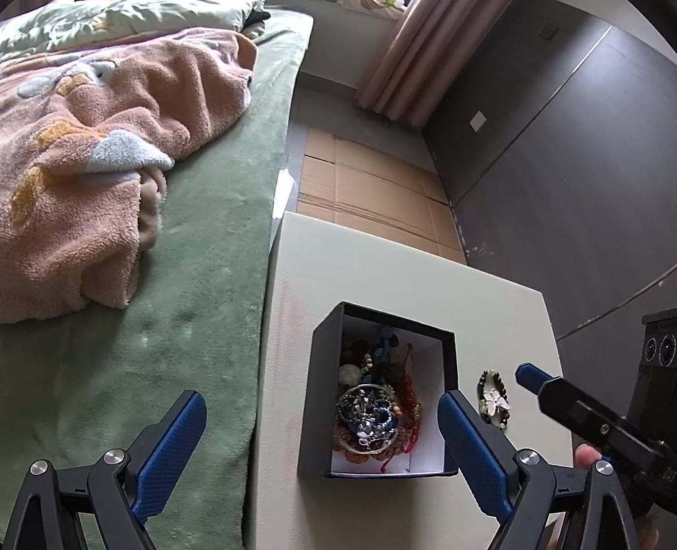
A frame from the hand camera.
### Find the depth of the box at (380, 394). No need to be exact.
8 inches.

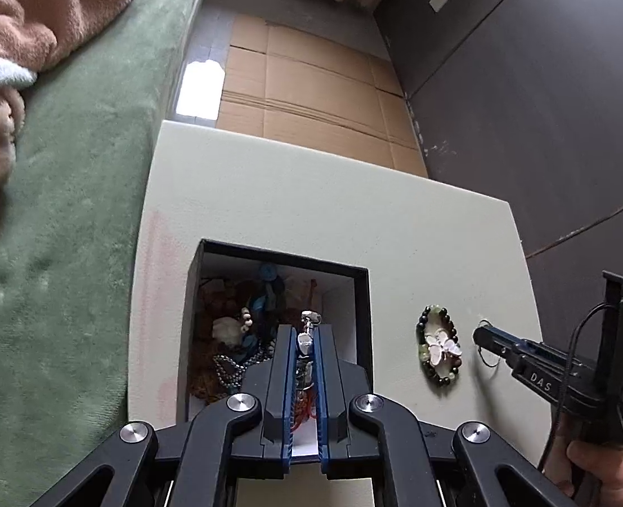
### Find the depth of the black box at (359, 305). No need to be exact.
8 inches.

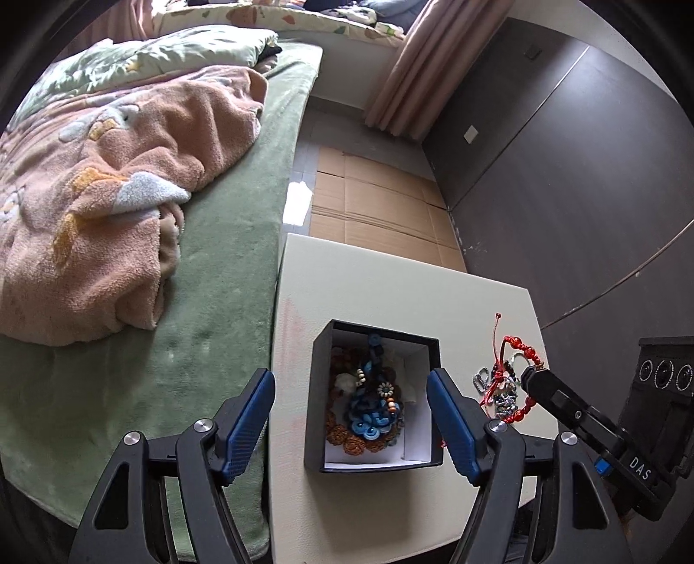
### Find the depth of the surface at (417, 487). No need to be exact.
8 inches.

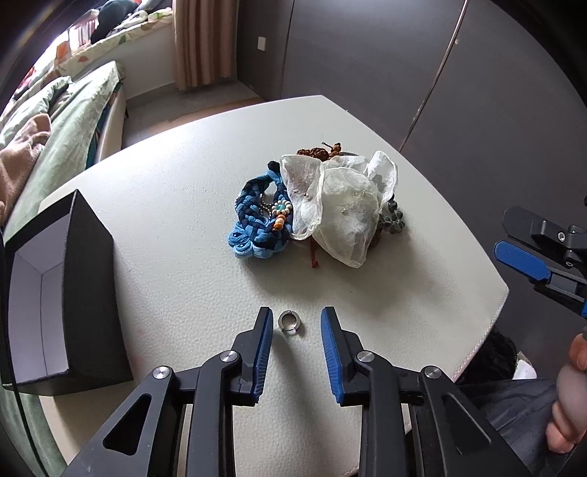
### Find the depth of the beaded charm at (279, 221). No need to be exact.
5 inches.

